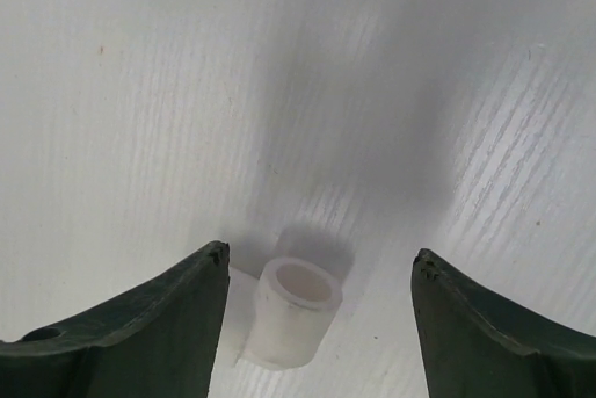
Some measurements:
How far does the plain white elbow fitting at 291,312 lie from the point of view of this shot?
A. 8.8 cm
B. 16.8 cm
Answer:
B. 16.8 cm
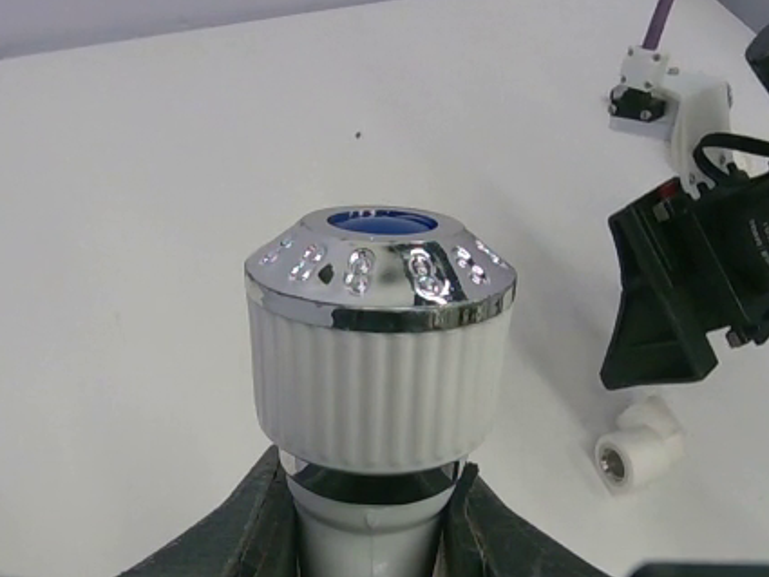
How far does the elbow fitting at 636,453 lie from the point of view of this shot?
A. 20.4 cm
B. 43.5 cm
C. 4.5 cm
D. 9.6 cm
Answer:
B. 43.5 cm
